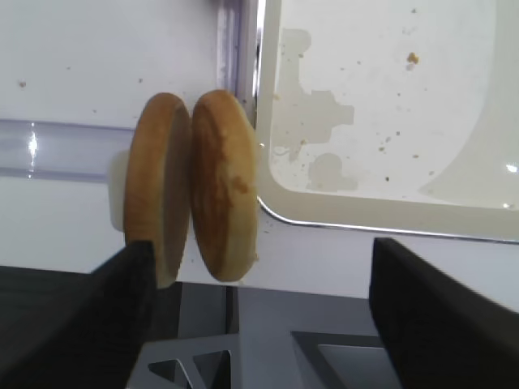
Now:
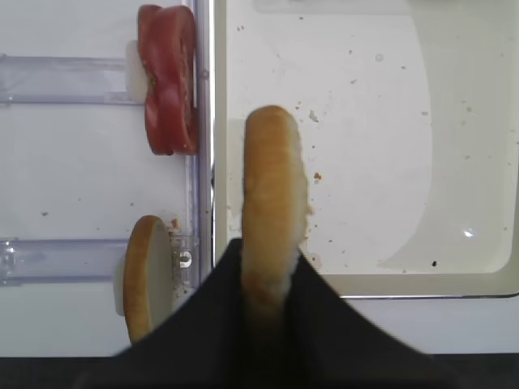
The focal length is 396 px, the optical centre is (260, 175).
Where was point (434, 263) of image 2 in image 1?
out of view
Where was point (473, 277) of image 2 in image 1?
out of view
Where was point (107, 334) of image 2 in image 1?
[108, 248]
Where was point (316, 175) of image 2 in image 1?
[410, 59]
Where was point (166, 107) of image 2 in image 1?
out of view
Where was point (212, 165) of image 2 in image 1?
[258, 30]
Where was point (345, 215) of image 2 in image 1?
[441, 123]
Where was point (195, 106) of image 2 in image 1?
out of view
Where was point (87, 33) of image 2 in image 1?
out of view
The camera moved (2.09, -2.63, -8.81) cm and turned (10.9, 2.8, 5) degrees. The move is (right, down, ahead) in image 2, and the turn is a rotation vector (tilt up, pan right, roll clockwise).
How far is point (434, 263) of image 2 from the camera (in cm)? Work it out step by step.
Same point in image 1: out of view, so can't triangulate
Depth by eye ≈ 32.5 cm
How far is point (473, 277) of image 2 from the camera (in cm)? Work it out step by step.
Same point in image 1: out of view, so can't triangulate
Depth by eye ≈ 32.9 cm
